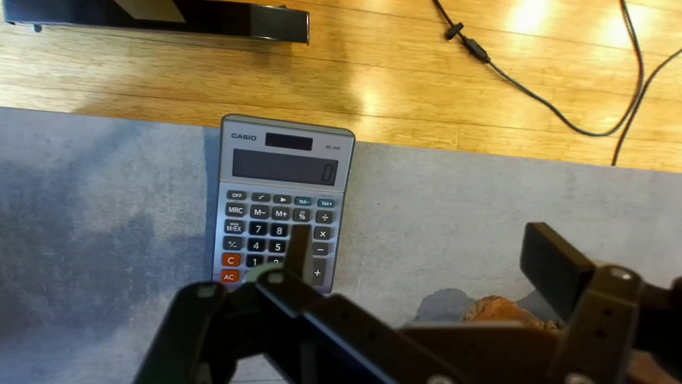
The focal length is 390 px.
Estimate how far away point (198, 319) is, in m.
0.096
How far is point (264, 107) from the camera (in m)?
0.323
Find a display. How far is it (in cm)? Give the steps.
Location: (283, 166)
Endpoints: (233, 162), (336, 173)
Size in pixels = √((336 − 233)² + (173 − 162)²) = 104 px
Real size ≈ 8.2 cm
Distance = focal length × real size / size in pixels = 390 × 8.2 / 104 = 30.7 cm
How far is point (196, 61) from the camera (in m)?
0.307
